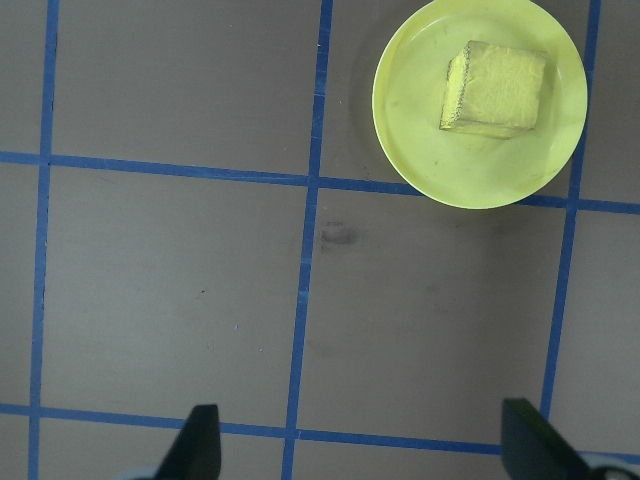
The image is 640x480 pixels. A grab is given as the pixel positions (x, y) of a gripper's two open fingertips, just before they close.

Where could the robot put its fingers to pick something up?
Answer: [[485, 39], [493, 149]]

